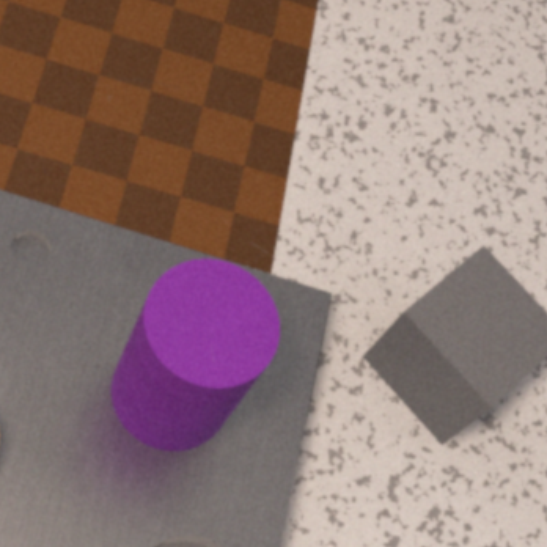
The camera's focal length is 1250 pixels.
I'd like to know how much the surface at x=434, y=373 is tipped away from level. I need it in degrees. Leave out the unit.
90

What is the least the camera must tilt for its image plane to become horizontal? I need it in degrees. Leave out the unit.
30

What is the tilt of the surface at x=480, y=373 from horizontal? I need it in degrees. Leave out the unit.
0

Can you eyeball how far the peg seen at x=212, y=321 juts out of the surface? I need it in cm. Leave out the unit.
5.9

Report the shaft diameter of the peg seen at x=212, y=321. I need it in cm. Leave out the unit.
3.8

